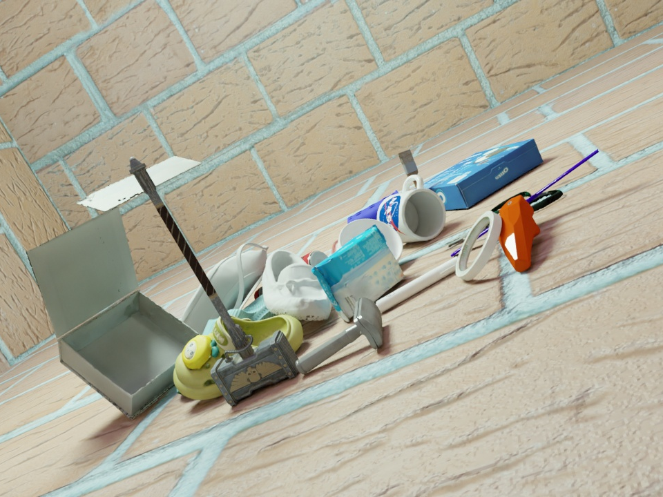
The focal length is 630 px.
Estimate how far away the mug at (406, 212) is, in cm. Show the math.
Edges: (391, 194), (433, 238)
Physical span across the view ≈ 10.9 cm
Span in pixels = √((433 - 391)² + (238 - 194)²) = 61 px
Distance from the camera = focal length · physical span / span in pixels = 630 · 10.9 / 61 = 112.6 cm
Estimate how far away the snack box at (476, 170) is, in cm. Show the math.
Edges: (440, 197), (536, 144)
Physical span across the view ≈ 22.7 cm
Span in pixels = √((536 - 440)² + (197 - 144)²) = 110 px
Distance from the camera = focal length · physical span / span in pixels = 630 · 22.7 / 110 = 130.0 cm
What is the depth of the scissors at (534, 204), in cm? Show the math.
Edges: (449, 242), (562, 194)
Physical span across the view ≈ 18.8 cm
Span in pixels = √((562 - 449)² + (242 - 194)²) = 123 px
Distance from the camera = focal length · physical span / span in pixels = 630 · 18.8 / 123 = 96.3 cm
